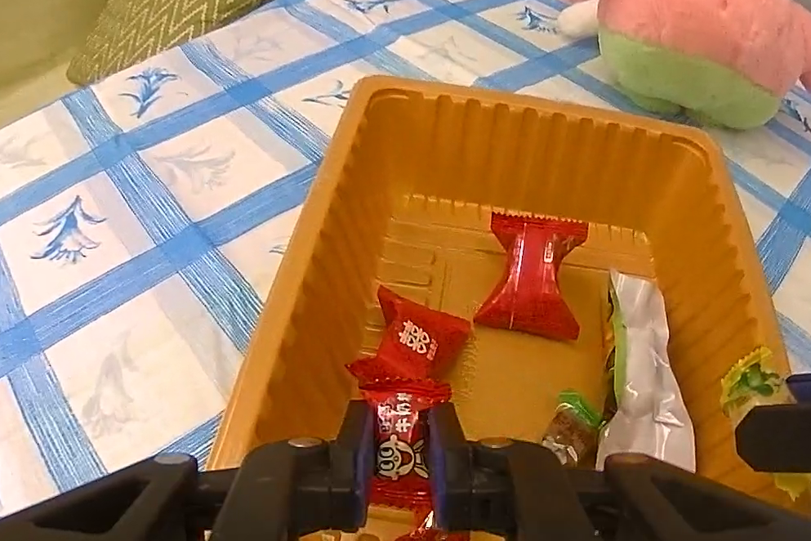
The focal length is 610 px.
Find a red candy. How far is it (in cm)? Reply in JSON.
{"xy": [527, 300], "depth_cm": 28.5}
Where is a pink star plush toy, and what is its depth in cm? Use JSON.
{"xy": [699, 20], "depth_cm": 35.2}
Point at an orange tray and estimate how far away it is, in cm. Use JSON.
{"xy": [418, 167], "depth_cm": 35.1}
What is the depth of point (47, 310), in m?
0.293
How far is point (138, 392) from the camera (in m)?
0.265
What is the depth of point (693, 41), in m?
0.361
